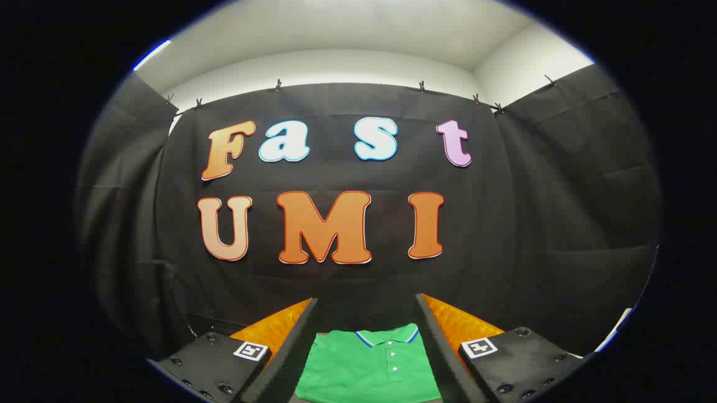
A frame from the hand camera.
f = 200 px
How far away from the viewer does the black cloth wall near (524, 234) sit? Measure in centimeters. Just the number.
77.8
Seen from the camera, which is farther off, the point at (298, 80) or the point at (238, 193)?
point at (298, 80)
distance the point at (238, 193) and the black cloth wall near (524, 234)
Measure in centimeters. Just the number.
143.8
Give me the depth of the point at (463, 245). Measure in centimeters. Just the number.
80.9
Kindly provide the distance between the point at (298, 80) and the point at (251, 171). Measure in centimeters. Just the number.
69.3
